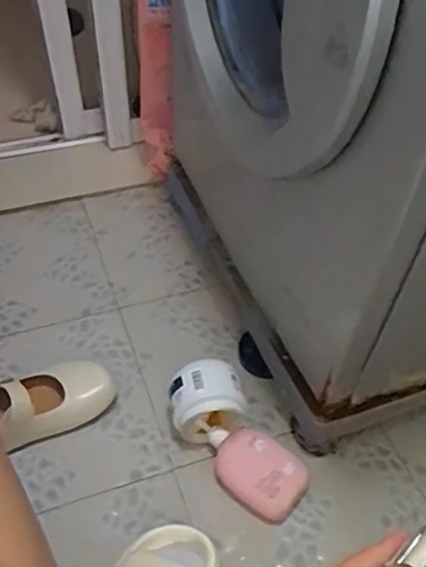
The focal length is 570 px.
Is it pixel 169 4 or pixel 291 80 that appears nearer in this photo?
pixel 291 80

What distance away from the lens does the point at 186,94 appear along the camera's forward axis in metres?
1.079

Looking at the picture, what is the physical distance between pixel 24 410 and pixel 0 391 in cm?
4.3

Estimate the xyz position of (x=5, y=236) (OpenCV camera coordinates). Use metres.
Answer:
(-0.370, -0.083, 1.040)

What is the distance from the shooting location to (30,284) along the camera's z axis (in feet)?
3.199

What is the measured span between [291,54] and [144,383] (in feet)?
1.759

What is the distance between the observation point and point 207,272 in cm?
100.6

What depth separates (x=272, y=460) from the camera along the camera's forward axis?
72.6 cm

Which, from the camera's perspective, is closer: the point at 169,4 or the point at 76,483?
the point at 76,483

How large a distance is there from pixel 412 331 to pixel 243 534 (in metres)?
0.332

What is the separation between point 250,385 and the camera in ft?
2.788

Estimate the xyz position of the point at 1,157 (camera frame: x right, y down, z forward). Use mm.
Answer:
(-434, -256, 1205)

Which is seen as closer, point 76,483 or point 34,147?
point 76,483

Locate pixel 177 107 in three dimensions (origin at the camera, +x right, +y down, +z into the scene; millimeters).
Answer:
(-66, -326, 1090)

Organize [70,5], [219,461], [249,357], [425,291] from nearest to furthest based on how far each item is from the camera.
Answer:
[425,291] < [219,461] < [249,357] < [70,5]

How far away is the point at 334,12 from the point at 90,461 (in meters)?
0.609

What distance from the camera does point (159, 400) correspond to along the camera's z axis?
0.834 m

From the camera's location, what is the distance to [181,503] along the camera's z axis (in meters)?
0.740

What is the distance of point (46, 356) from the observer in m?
0.896

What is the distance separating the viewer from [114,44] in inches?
45.91

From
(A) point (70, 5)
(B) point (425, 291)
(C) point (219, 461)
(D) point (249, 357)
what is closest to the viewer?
(B) point (425, 291)

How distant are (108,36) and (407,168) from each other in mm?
873

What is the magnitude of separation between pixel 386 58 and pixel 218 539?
0.580 meters
